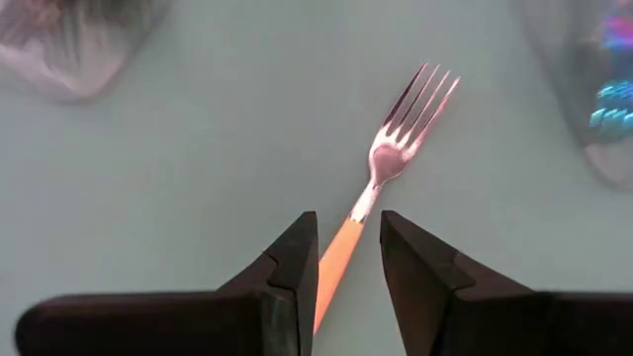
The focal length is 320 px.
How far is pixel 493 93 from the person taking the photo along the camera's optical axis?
0.629ft

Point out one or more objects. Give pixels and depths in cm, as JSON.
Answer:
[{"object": "orange handle", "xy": [336, 259], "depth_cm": 17.2}]

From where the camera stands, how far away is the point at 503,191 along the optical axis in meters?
0.186

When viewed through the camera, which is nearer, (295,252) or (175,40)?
(295,252)

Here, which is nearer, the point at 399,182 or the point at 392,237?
the point at 392,237

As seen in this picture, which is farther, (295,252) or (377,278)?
(377,278)

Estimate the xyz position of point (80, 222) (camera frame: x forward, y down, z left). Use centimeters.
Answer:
(17.7, 2.4, 13.0)

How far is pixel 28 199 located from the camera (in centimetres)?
17.7

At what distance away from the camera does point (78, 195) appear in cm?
17.8

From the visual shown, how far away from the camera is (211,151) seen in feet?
0.601

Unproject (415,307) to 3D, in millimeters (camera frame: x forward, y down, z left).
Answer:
(75, 30, -24)

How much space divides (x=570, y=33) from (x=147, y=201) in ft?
0.891

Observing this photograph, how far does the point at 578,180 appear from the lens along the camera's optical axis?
188 mm

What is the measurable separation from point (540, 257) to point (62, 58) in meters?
0.297

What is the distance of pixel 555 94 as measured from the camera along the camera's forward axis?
7.59 inches

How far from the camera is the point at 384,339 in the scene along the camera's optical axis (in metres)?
0.176

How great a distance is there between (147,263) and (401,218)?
0.145 metres

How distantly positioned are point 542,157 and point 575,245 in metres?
0.054
